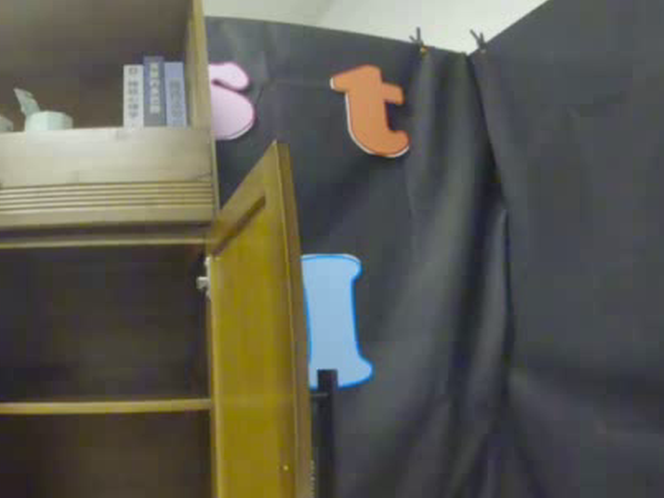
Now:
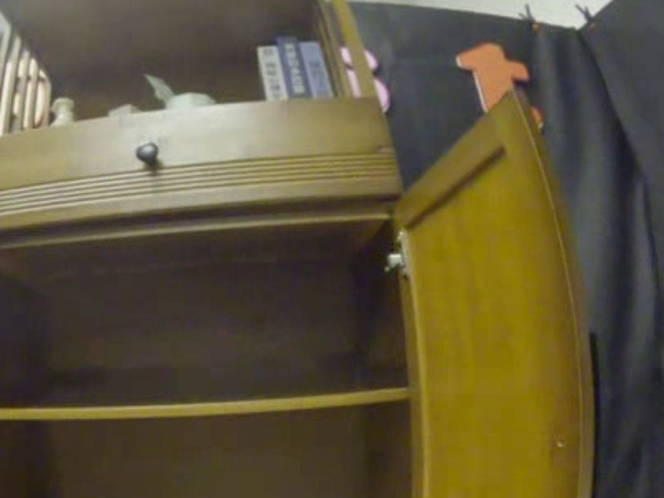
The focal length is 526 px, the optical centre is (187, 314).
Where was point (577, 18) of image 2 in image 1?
[469, 44]
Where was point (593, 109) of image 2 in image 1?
[466, 134]
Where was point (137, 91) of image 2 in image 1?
[7, 103]
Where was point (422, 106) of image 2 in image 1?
[287, 125]
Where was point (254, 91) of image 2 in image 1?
[114, 109]
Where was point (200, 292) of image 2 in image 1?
[47, 296]
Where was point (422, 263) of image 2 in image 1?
[219, 287]
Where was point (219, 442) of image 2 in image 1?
[62, 437]
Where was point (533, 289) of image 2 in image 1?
[276, 325]
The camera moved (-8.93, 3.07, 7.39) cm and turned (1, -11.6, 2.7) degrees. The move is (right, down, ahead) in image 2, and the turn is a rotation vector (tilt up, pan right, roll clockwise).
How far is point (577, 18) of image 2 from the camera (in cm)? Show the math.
In image 1: (469, 44)
Lens distortion: too large to triangulate
Depth by eye ≈ 100.3 cm
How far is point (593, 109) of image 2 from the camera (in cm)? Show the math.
In image 1: (466, 134)
Lens distortion: too large to triangulate
Depth by eye ≈ 90.1 cm
